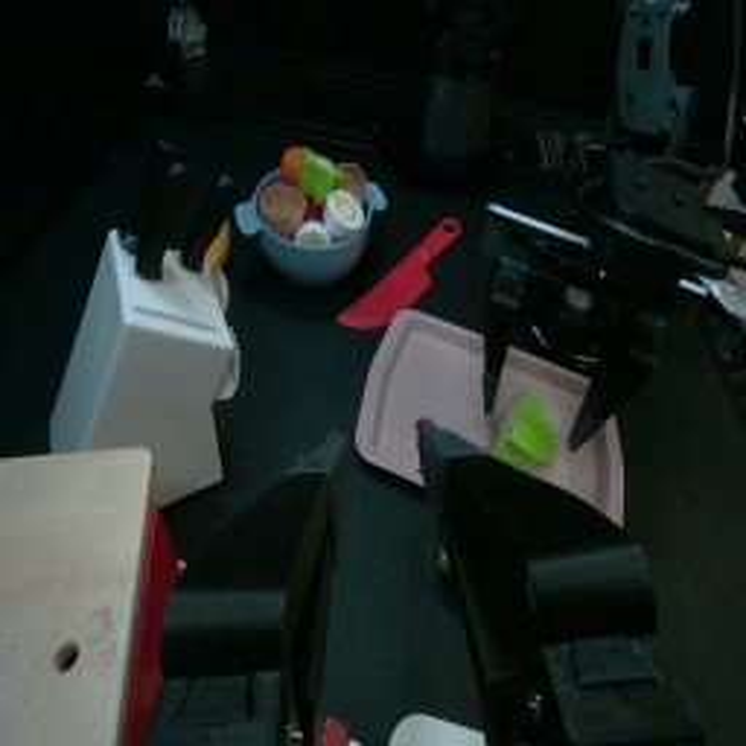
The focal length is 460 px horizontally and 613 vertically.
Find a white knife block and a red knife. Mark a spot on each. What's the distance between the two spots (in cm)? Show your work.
White knife block: at (147, 365), depth ≈ 23.9 cm
Red knife: at (403, 272), depth ≈ 46.2 cm
Gap across the image ≈ 16.7 cm
Depth gap = 46.2 − 23.9 = 22.3 cm
Total distance = √(gap across the image² + depth gap²) = √(16.7² + 22.3²) = 27.9 cm
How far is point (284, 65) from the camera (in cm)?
66.4
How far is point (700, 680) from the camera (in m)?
0.293
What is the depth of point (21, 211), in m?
0.425
